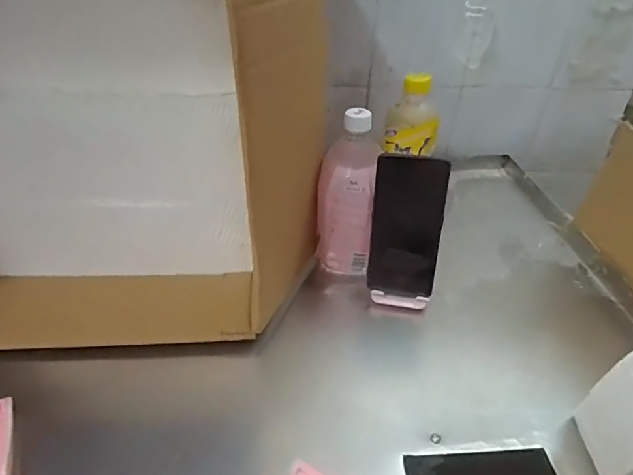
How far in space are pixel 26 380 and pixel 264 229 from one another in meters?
0.31

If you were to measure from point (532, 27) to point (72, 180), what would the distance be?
66.5 centimetres

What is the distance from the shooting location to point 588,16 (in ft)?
2.17

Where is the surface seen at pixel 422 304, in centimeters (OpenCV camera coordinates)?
(12.4, 7.8, 50.5)

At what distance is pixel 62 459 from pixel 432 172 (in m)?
0.54

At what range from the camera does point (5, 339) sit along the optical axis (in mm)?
461

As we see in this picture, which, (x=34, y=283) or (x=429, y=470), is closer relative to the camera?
(x=429, y=470)

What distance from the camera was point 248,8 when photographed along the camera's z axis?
0.29 meters

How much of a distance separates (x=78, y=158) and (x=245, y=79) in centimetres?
23.8

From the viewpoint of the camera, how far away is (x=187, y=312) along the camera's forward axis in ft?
1.73

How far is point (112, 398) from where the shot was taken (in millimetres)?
530

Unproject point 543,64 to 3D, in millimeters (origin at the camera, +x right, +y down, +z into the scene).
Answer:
(363, -276, 690)

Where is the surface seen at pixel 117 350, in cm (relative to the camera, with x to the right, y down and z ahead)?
(-20.8, 11.8, 45.1)

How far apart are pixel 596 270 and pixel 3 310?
2.308 ft

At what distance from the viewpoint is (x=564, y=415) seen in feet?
1.31

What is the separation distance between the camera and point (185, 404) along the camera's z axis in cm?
58.0

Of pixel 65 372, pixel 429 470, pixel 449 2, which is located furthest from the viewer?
pixel 449 2

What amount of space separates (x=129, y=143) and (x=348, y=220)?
253 mm

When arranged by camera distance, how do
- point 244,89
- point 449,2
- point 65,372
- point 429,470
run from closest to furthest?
point 244,89 < point 429,470 < point 65,372 < point 449,2

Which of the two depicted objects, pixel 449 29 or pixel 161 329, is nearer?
pixel 161 329

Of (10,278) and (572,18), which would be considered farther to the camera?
(572,18)

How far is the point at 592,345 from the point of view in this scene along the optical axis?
1.499ft

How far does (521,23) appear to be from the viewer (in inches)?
25.57
